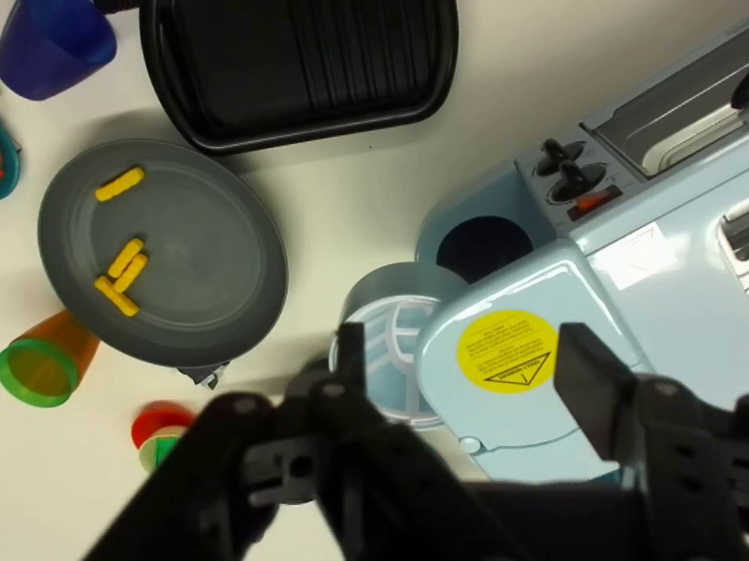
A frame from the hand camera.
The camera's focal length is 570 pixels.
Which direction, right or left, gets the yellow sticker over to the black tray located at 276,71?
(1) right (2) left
2
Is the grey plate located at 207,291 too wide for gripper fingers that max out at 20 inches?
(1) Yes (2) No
2
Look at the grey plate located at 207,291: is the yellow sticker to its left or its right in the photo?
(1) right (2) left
1
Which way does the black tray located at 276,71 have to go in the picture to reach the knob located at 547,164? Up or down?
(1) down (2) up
1
